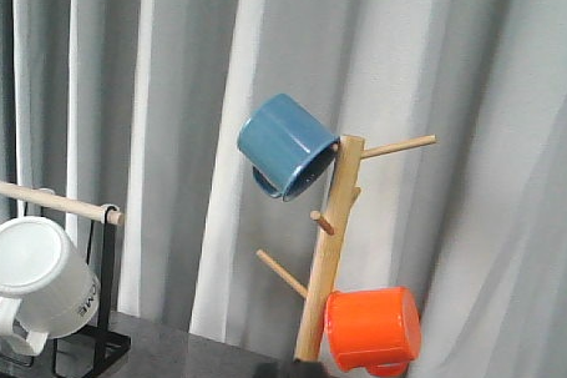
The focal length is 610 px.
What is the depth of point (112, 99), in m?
0.730
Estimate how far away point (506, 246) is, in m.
0.610
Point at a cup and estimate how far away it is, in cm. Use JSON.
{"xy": [288, 147], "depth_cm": 51.8}
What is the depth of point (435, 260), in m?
0.678
